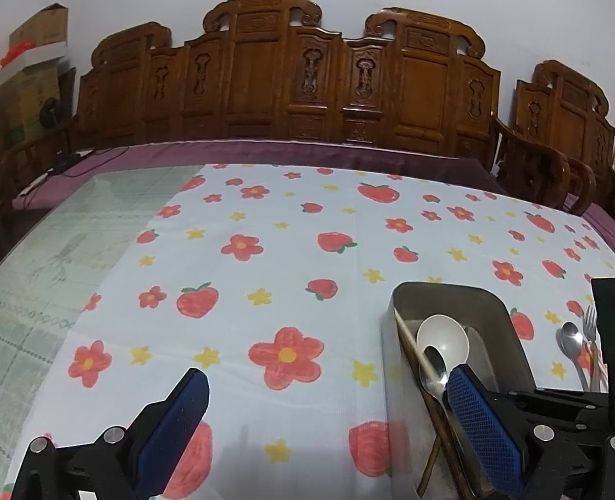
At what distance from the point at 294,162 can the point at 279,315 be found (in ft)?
2.54

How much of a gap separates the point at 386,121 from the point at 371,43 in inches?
14.21

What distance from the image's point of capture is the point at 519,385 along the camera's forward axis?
0.20 meters

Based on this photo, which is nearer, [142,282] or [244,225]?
[142,282]

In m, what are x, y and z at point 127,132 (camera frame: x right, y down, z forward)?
(-0.913, -0.615, 1.290)

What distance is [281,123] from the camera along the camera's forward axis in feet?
4.03

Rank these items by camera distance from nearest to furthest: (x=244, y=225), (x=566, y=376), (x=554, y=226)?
(x=566, y=376)
(x=244, y=225)
(x=554, y=226)

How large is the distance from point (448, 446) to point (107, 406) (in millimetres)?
306

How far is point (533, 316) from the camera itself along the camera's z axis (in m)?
0.32

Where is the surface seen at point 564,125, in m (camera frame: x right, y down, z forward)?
(1.230, -0.667, 1.020)

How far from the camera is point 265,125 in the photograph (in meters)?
1.23

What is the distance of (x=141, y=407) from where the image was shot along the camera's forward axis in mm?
219

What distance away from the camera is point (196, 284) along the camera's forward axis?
0.35 m

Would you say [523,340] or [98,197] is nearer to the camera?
[523,340]

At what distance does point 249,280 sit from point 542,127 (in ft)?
4.95

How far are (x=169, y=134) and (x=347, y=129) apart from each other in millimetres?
818

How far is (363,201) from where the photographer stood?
53.4 cm

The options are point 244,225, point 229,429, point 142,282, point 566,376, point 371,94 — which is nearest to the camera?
point 229,429

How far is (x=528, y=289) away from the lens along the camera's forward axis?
0.36 metres

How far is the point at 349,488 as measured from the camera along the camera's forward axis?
17.4 cm

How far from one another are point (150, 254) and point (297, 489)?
1.162ft

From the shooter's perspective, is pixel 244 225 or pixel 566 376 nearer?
pixel 566 376

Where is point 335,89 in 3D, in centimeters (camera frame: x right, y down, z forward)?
(10.5, -67.3, 115.4)
